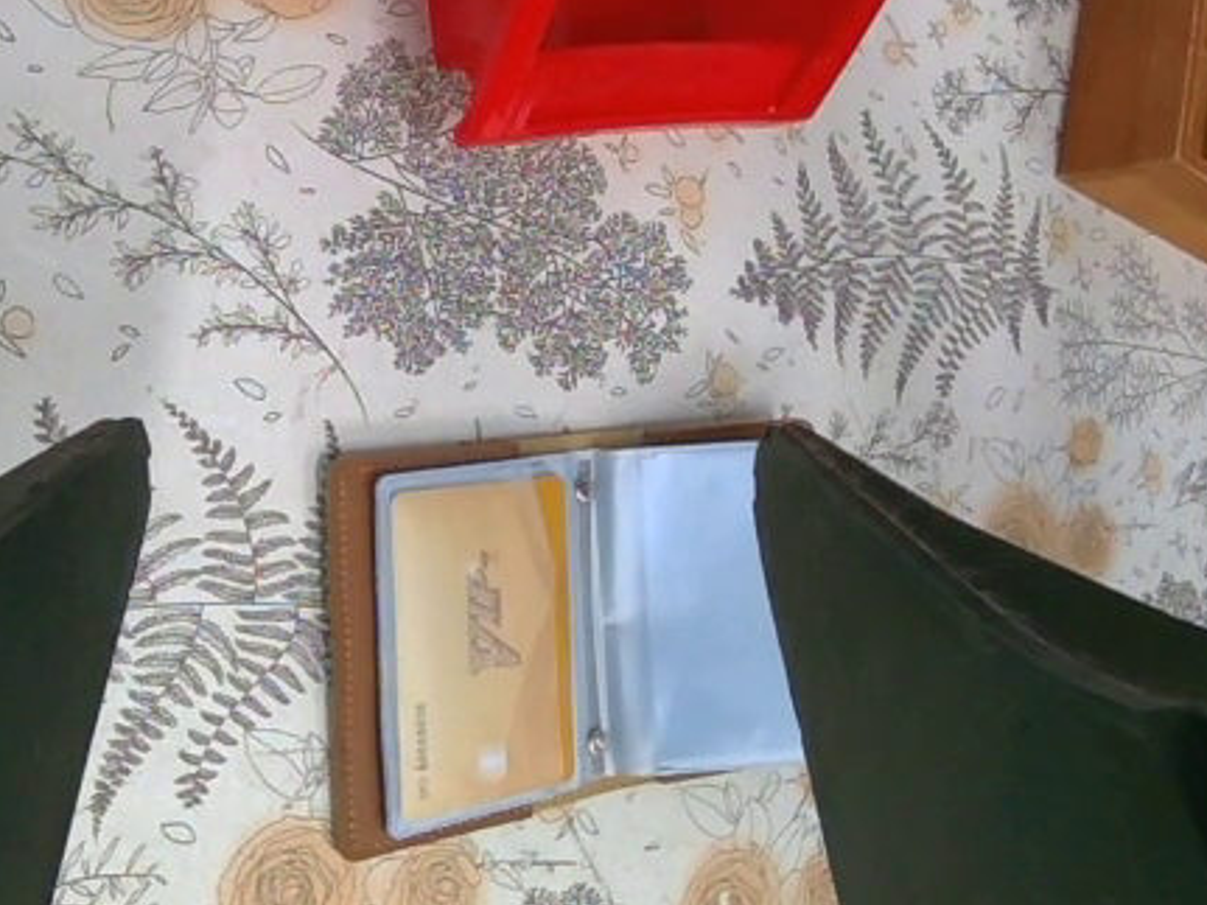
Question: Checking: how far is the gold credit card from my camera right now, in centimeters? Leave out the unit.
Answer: 32.3

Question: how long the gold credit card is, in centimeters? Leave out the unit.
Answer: 8.6

